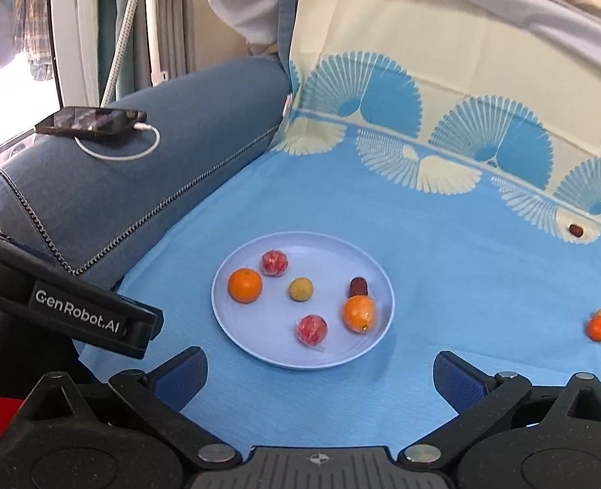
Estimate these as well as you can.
Out of the spot at pixel (279, 278) and the spot at pixel (494, 47), which one is the farther away? Reply in plain English. -> That's the spot at pixel (494, 47).
Depth reading at the spot at pixel (208, 172)? Reply in plain English. -> Close to 54.3 cm.
dist the spot at pixel (530, 204) to the spot at pixel (290, 362)? Reply in plain English. -> Roughly 57.7 cm in a straight line.
Is the spot at pixel (305, 111) more than 32 cm from where the picture was taken? -> yes
